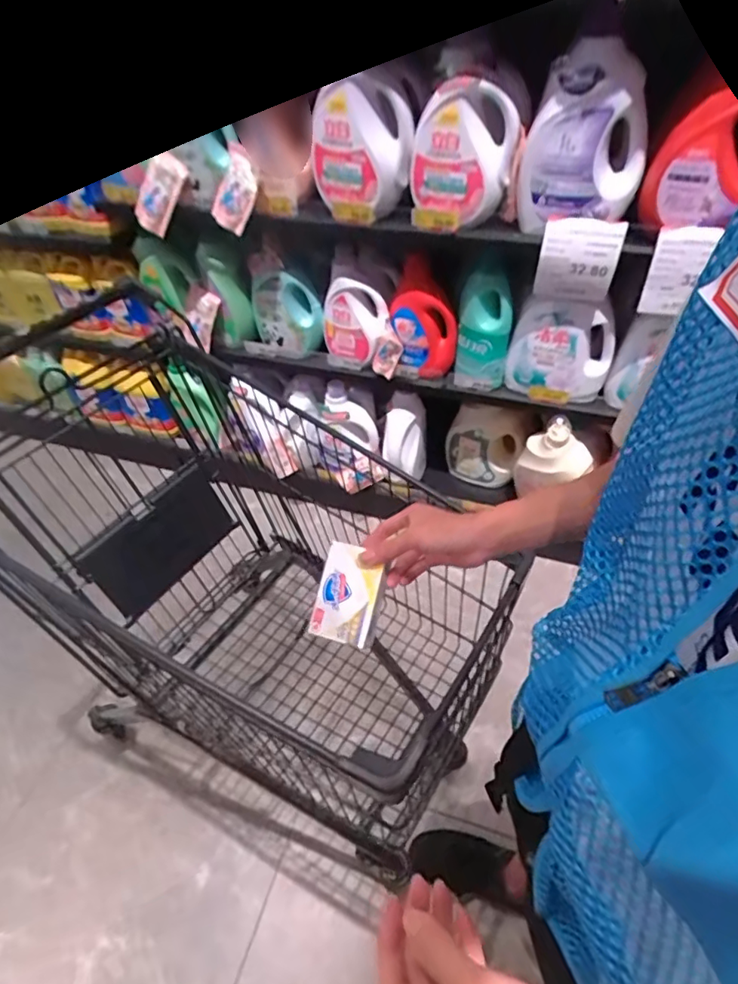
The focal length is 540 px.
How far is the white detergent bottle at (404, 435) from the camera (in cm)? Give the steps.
Edge pixels: (405, 391), (405, 473)
Actual span ≈ 25.2 cm
Span in the image = 473 - 391 = 82 px
Distance from the camera = focal length · actual span / span in the image = 540 · 25.2 / 82 = 166.0 cm
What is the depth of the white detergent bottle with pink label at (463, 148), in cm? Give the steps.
Edge pixels: (497, 65), (446, 232)
Actual span ≈ 35.6 cm
Span in the image = √((497 - 446)² + (232 - 65)²) = 175 px
Distance from the camera = focal length · actual span / span in the image = 540 · 35.6 / 175 = 109.9 cm
